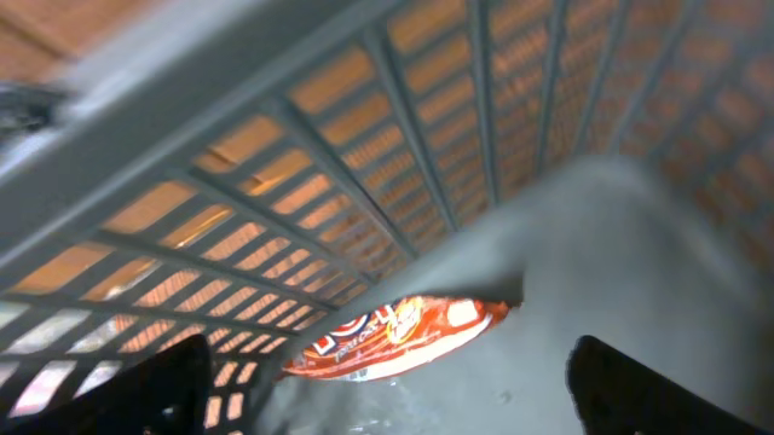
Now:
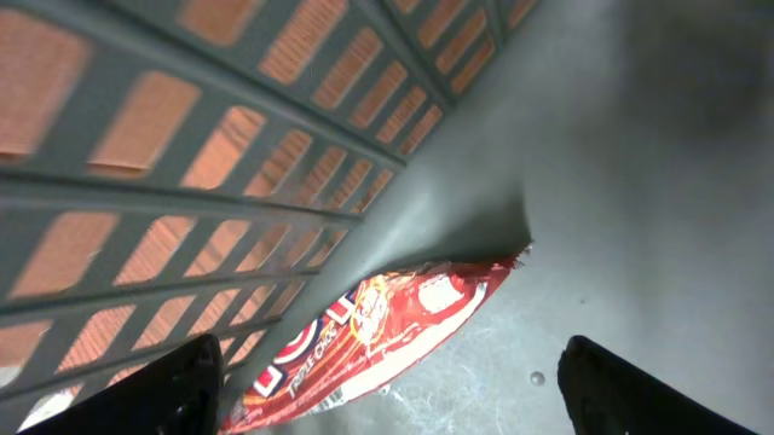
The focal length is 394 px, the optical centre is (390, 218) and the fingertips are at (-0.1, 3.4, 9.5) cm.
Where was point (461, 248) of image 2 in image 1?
[476, 294]
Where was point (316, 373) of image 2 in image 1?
[355, 351]
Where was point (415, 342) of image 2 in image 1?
[432, 346]
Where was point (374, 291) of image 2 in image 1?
[411, 306]
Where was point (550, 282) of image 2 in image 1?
[528, 331]
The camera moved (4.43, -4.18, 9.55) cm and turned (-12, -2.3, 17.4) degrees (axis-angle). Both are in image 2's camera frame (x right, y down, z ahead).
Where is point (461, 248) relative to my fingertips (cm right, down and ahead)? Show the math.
Same point in image 1: (476, 294)
Lens distortion: small
Corrected for the turn = (476, 294) rotated by (12, 2.3, -17.4) degrees = (498, 181)
Parallax in y = 181 - 248 = -67 px
Pixels from centre = 181 - 218 = -37 px
Depth = (focal length * move down - pixels from centre * move ahead) / parallax = (394 * (-4.18) - (-37) * 9.55) / (-67) = (-1646.92 - (-353.35)) / (-67) = -1293.57 / (-67) = 19.3 cm
Right of the camera = (x - centre x) * depth / focal length = (461 - 390) * 19.3 / 394 = 3.5 cm
Down from the camera = (y - centre y) * depth / focal length = (248 - 218) * 19.3 / 394 = 1.5 cm
From the fingertips = (right, down, depth) - fingertips = (3.5, 1.5, 19.3) - (-0.1, 3.4, 9.5) = (3.6, -1.9, 9.8) cm
Between the fingers? no
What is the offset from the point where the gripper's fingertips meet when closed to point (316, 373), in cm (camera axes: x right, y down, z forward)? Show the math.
Same point in image 1: (355, 351)
Lens distortion: small
Corrected for the turn = (355, 351) rotated by (12, 2.3, -17.4) degrees = (399, 267)
Parallax in y = 267 - 373 = -106 px
Pixels from centre = 267 - 218 = 49 px
Depth = (focal length * move down - pixels from centre * move ahead) / parallax = (394 * (-4.18) - 49 * 9.55) / (-106) = (-1646.92 - 467.95) / (-106) = -2114.87 / (-106) = 20.0 cm
Right of the camera = (x - centre x) * depth / focal length = (316 - 390) * 20.0 / 394 = -3.8 cm
Down from the camera = (y - centre y) * depth / focal length = (373 - 218) * 20.0 / 394 = 7.9 cm
From the fingertips = (right, down, depth) - fingertips = (-3.8, 7.9, 20.0) - (-0.1, 3.4, 9.5) = (-3.7, 4.5, 10.5) cm
Between the fingers? no
